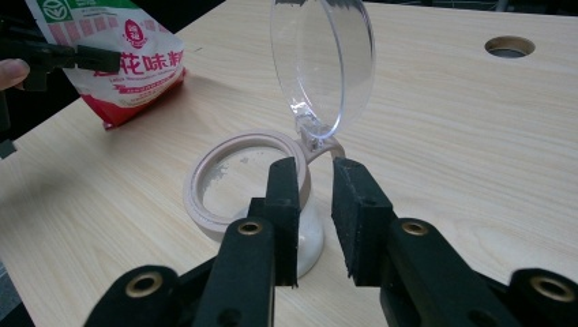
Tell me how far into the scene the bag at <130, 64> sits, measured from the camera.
Roughly 13.3 in from the viewpoint.

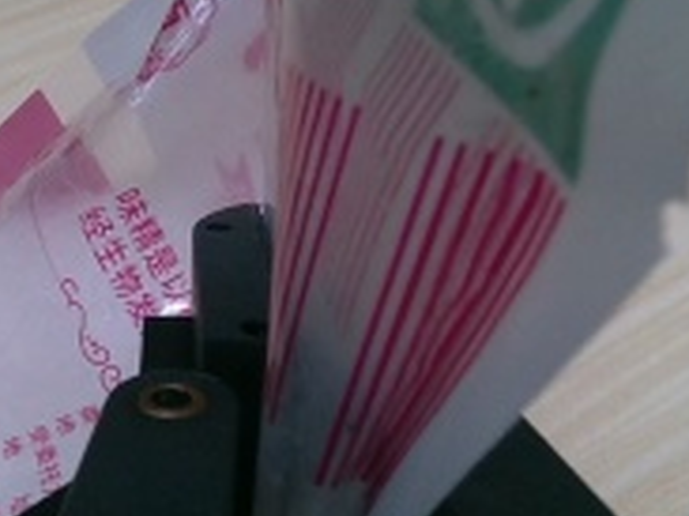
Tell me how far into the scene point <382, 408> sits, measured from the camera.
Roughly 2.7 in from the viewpoint.

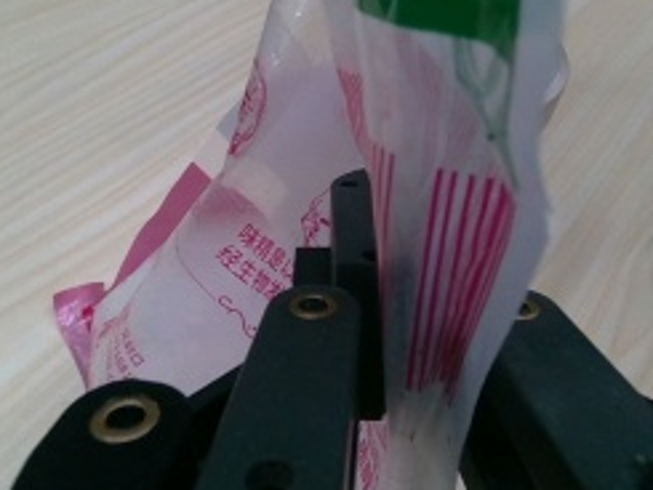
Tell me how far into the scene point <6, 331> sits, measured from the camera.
Roughly 8.5 in from the viewpoint.

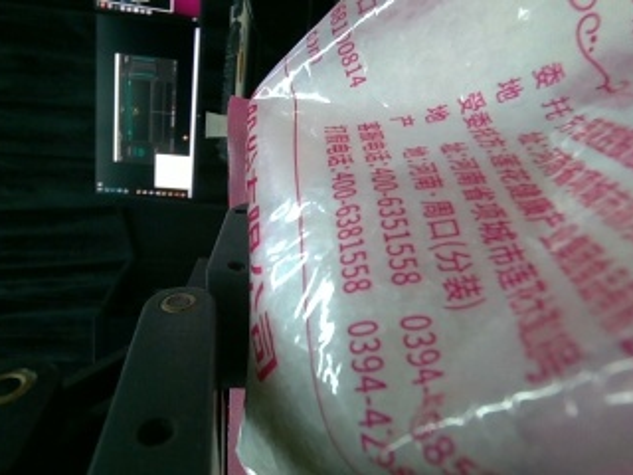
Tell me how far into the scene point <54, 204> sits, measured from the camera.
Roughly 79.2 in from the viewpoint.

